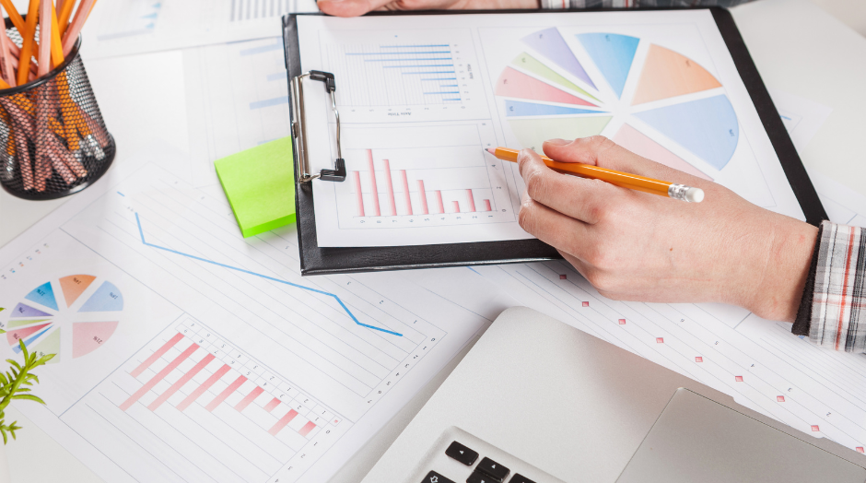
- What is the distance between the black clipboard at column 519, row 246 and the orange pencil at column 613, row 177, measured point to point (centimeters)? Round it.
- 7 centimeters
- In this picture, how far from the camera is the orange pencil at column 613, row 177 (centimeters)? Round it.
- 43 centimeters
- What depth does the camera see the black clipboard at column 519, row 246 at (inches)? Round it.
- 18 inches
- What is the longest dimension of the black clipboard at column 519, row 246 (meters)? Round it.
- 0.30 meters
